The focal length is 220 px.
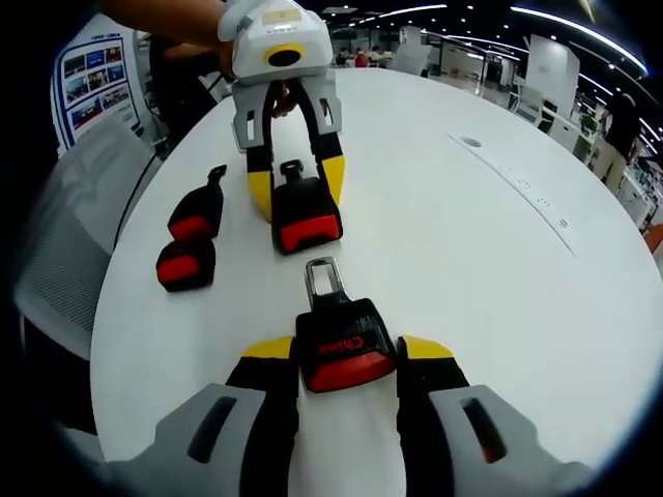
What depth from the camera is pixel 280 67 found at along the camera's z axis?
0.12 meters

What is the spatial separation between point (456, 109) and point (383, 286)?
0.59m

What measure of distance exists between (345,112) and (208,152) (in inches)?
11.71

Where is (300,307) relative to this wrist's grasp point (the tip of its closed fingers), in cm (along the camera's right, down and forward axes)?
(-2.9, -1.9, 1.7)

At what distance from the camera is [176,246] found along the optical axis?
14.7 centimetres

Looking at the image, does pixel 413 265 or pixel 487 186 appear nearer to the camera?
pixel 413 265

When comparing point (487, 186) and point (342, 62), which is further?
point (342, 62)

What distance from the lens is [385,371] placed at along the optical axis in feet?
0.32

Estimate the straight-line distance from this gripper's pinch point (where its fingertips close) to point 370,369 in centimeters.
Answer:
3.3

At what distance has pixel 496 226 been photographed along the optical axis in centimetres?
17.9

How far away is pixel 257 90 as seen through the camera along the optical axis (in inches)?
5.84

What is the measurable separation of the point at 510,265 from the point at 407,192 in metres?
0.13

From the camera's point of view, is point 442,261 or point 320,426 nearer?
point 320,426

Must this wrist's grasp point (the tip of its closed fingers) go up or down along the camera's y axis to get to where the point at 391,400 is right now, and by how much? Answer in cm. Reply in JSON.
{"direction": "down", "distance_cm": 2.7}

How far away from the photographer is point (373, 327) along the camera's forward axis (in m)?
0.11

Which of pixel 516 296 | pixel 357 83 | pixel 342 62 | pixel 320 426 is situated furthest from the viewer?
pixel 342 62

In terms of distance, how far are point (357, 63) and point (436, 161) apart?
17.906ft

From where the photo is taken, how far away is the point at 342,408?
3.85 inches

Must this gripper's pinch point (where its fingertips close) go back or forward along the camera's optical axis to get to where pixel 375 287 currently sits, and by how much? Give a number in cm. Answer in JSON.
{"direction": "forward", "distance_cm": 2.3}

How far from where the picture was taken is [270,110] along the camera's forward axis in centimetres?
17.1

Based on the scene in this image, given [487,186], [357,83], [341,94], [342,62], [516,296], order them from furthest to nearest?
[342,62], [357,83], [341,94], [487,186], [516,296]

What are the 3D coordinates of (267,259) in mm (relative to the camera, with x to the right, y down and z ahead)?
(-57, 12, 170)

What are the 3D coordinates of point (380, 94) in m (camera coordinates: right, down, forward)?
(0.129, -0.451, 0.543)

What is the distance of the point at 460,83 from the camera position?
384.5cm

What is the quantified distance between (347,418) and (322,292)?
0.281 feet

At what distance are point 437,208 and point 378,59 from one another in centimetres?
558.1

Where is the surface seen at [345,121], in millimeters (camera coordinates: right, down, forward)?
(14, -234, 373)
